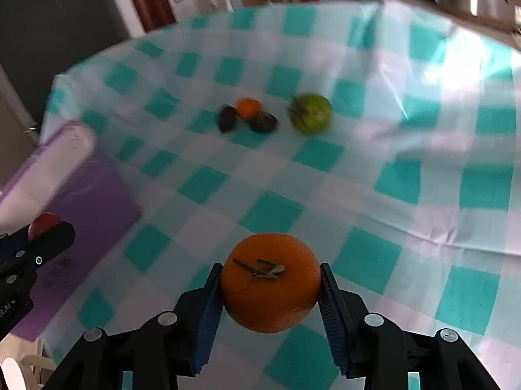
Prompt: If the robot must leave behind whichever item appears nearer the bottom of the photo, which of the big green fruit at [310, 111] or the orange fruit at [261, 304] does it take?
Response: The big green fruit

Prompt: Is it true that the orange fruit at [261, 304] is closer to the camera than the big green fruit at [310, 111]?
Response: Yes

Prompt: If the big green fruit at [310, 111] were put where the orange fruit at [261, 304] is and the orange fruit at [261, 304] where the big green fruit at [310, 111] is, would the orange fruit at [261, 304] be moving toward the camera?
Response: No

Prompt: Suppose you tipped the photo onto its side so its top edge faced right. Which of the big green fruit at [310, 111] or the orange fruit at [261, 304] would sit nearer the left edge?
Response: The orange fruit

